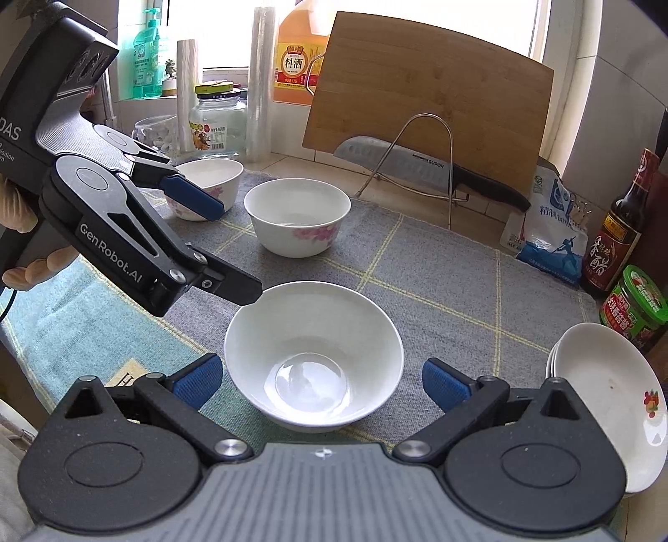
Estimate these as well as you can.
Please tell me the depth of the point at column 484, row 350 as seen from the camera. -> 257 millimetres.
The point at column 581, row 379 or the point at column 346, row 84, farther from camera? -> The point at column 346, row 84.
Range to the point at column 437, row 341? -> 261 millimetres.
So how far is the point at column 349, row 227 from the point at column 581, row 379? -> 324 millimetres.
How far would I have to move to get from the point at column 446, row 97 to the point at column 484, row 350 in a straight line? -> 346 millimetres.
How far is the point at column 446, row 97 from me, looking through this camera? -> 360 millimetres.
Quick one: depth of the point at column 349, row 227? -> 379 millimetres.
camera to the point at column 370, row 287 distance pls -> 306 millimetres.
